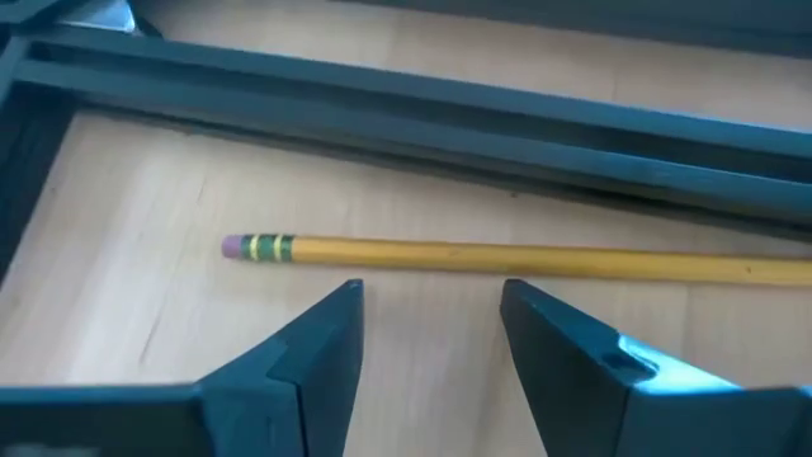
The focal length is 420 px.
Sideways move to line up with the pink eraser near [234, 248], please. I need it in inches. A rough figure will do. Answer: To line the gripper up with the pink eraser near [234, 248], it needs to move 2 inches to the left.
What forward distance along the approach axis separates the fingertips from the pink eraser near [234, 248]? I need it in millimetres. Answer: The remaining forward travel before the fingers are even with the pink eraser near [234, 248] is 10 millimetres.
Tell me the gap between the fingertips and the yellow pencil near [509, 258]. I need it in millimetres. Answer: The gap between the jaw tips and the yellow pencil near [509, 258] is about 20 millimetres.
